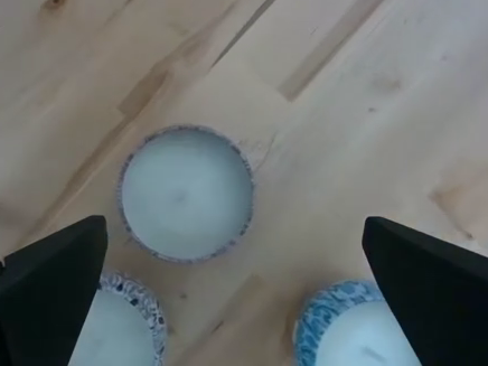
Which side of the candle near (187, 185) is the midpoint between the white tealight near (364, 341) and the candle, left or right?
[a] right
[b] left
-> a
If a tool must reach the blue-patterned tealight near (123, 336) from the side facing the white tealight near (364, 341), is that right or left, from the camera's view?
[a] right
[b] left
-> a
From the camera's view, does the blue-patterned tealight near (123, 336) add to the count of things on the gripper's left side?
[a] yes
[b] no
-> a
